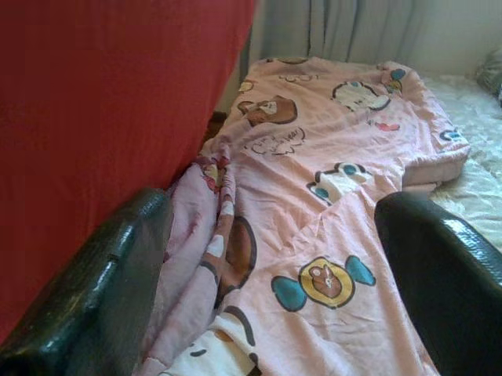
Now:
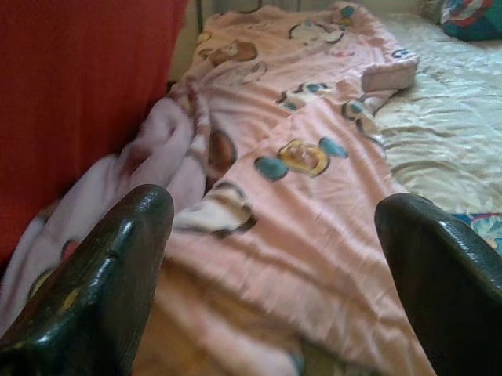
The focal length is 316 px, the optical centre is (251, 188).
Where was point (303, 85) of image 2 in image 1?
[339, 165]
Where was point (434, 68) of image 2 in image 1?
[485, 154]
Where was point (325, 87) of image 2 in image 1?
[363, 171]
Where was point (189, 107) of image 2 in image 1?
[217, 179]
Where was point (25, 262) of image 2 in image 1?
out of view
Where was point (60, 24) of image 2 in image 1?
[82, 163]
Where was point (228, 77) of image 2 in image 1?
[263, 142]
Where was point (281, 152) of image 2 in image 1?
[302, 273]
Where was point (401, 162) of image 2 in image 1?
hidden
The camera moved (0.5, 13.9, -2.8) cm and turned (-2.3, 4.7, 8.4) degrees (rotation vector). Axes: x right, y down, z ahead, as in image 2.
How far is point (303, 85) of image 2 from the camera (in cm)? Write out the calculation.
In image 1: (339, 165)
Lens distortion: small
Corrected for the turn = (339, 165) rotated by (2.3, -4.7, -8.4) degrees = (307, 142)
Parallax in y = 142 − 85 = 57 px
Pixels from centre = 142 − 188 = -46 px
Depth = (focal length × move down − pixels from centre × move ahead) / parallax = (316 × 13.9 − (-46) × (-2.8)) / 57 = (4392.4 − 128.8) / 57 = 4263.6 / 57 = 74.8 cm
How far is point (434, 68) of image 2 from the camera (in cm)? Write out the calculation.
In image 1: (485, 154)
Lens distortion: too large to triangulate
Estimated depth ≈ 89.9 cm
